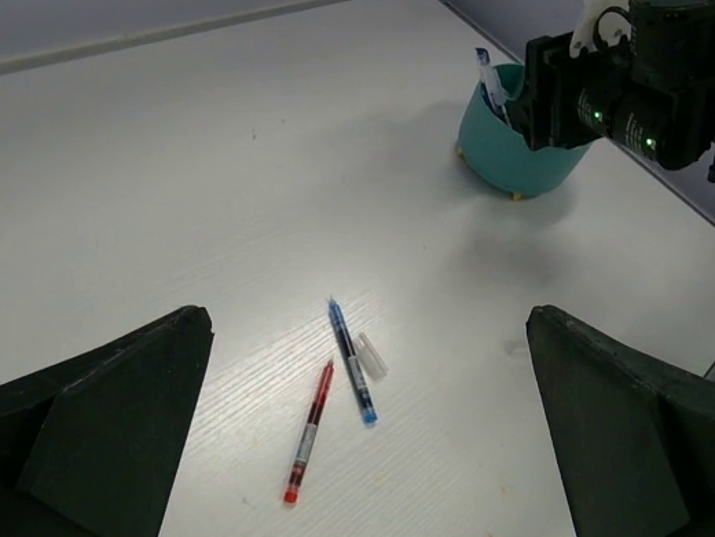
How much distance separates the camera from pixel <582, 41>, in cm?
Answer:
41.7
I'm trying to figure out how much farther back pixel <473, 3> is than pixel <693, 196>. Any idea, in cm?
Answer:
15.2
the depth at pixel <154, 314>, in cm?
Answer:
45.6
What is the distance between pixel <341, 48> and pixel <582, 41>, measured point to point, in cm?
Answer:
39.7
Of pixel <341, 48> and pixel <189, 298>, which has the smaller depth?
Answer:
pixel <189, 298>
